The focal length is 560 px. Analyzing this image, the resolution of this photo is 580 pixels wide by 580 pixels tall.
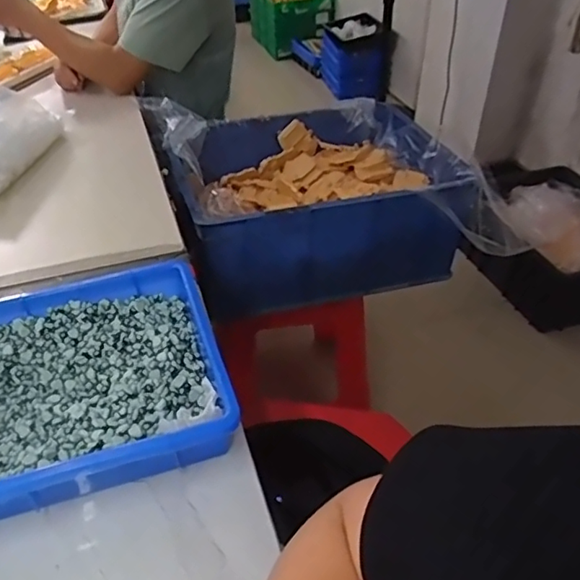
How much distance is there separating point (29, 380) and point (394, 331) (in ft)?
4.495

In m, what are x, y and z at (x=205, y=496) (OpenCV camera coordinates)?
(-0.075, 0.183, 0.488)

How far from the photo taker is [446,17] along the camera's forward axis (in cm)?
224.8

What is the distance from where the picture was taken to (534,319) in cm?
187.3

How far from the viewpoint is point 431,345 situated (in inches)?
70.91

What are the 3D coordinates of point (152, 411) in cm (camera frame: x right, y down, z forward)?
(-12.8, 11.3, 50.8)

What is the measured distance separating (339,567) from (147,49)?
1144 mm

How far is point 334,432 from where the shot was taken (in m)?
0.803

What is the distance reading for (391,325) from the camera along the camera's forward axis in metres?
1.796

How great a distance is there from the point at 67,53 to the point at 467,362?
4.608ft

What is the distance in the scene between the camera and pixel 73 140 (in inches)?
42.68

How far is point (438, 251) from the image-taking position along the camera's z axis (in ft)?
3.708

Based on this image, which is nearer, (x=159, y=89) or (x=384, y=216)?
(x=384, y=216)

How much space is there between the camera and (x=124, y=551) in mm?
449

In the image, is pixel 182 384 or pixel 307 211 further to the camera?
pixel 307 211

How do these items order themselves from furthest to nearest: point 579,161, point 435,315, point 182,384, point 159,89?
point 579,161, point 435,315, point 159,89, point 182,384

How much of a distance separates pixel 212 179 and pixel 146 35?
1.112 ft

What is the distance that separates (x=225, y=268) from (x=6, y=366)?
1.633ft

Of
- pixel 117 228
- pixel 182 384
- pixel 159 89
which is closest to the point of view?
pixel 182 384

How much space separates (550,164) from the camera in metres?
2.215

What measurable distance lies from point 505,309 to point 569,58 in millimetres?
809

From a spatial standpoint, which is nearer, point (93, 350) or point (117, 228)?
point (93, 350)

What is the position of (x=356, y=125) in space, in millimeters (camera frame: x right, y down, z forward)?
(158, -397, 1376)
